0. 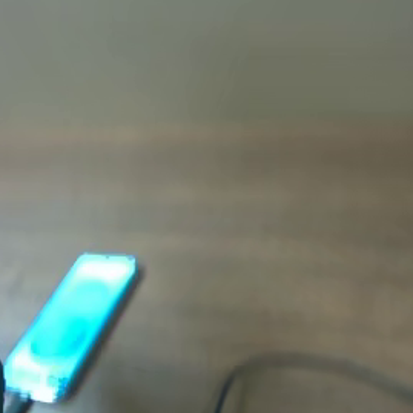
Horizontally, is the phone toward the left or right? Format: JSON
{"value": "left"}
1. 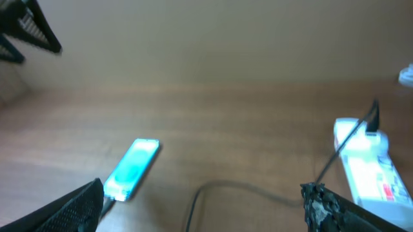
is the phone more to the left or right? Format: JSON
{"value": "left"}
